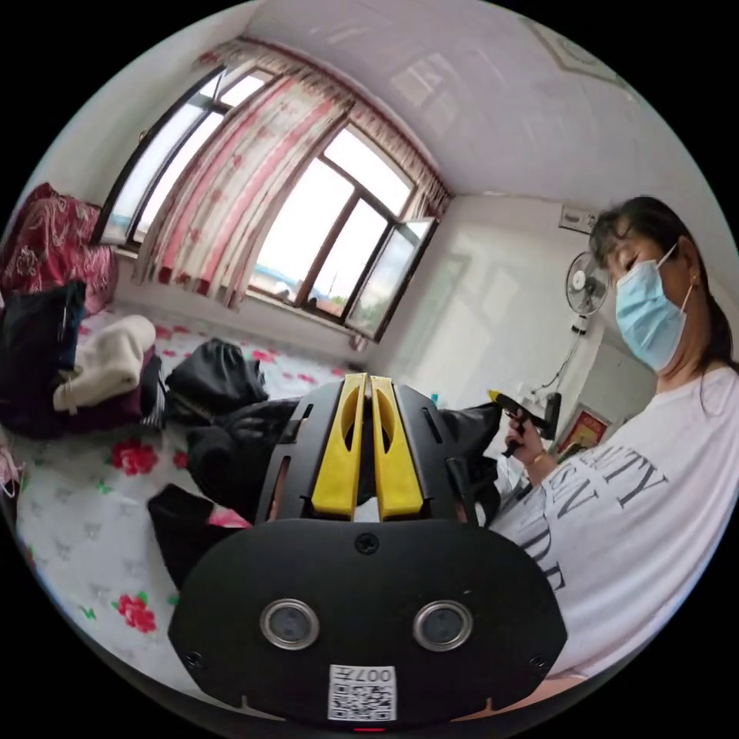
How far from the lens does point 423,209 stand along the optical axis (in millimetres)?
1989

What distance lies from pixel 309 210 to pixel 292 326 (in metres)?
1.070

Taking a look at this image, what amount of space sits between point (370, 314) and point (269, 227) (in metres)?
1.276

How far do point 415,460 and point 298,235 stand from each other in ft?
6.948

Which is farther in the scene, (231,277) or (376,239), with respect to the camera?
(376,239)

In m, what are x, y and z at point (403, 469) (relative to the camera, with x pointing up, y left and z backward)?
(-0.033, -0.011, -0.071)

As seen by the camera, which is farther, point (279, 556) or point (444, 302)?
point (444, 302)

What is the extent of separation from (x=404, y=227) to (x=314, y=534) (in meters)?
2.569

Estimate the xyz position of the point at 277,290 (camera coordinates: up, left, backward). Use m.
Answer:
(0.772, 0.864, -1.792)

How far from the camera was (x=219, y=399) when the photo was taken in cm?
47.1

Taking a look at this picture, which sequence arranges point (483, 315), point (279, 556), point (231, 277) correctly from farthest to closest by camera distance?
point (483, 315), point (231, 277), point (279, 556)

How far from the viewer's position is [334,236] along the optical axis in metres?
1.827

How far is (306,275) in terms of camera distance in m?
1.880

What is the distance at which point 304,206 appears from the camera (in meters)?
1.511

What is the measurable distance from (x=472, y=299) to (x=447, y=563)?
2095mm

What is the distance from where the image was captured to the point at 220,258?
1.186m

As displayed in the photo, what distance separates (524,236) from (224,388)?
241.1 cm

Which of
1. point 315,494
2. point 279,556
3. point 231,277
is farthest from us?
point 231,277

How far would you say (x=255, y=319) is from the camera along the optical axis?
1585 mm

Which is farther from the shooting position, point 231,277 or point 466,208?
point 466,208

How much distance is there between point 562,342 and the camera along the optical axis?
1.231 metres

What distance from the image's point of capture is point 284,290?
6.006 ft

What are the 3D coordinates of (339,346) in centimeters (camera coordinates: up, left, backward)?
(30.3, 33.3, -222.9)
